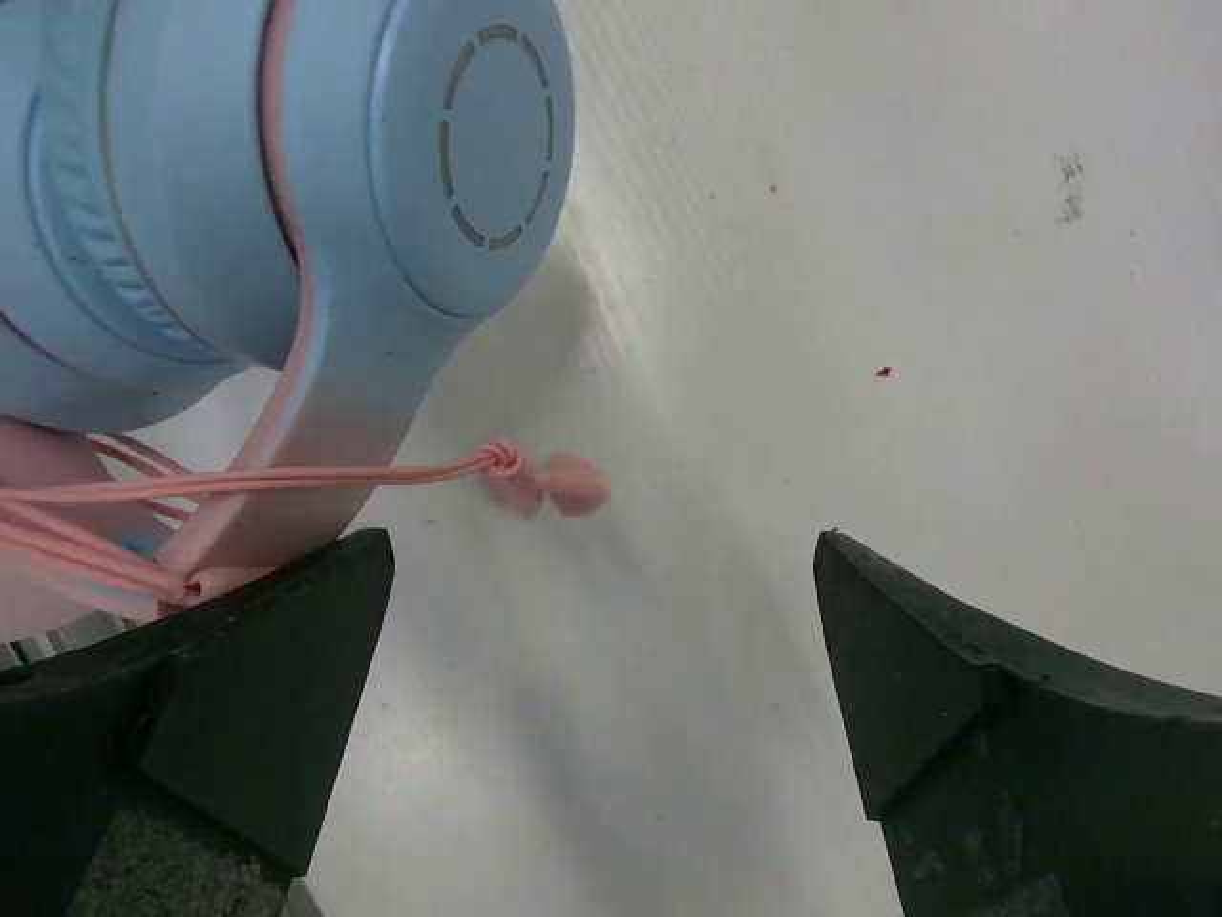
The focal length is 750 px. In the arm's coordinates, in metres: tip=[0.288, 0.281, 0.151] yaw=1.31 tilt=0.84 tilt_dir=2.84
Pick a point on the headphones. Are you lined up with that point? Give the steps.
Headphones: pixel (308, 190)
Spot straight below the gripper: (599, 493)
Error right in the picture ≈ -0.038 m
Error up in the picture ≈ 0.055 m
Picture right, in the arm's axes = (cos(yaw), sin(yaw)) = (cos(1.31), sin(1.31)) = (0.258, 0.966)
Picture up, in the arm's axes = (-sin(yaw), cos(yaw)) = (-0.966, 0.258)
Move = error right × picture right + error up × picture up = -0.038 × (0.258, 0.966) + 0.055 × (-0.966, 0.258) = (-0.063, -0.023) m
Target = tip + move = (0.288, 0.281) + (-0.063, -0.023) = (0.225, 0.258) m
Length of the move = √((-0.063)² + (-0.023)²) = 0.067 m
Lined up (within 0.02 m)? 0.067 ≥ 0.02, so no
